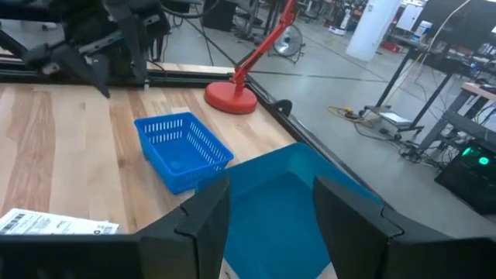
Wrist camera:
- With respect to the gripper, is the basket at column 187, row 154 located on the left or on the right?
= left
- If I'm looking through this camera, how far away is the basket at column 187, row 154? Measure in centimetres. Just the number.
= 48.2
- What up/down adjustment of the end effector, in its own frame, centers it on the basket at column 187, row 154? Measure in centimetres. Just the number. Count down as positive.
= 13.8
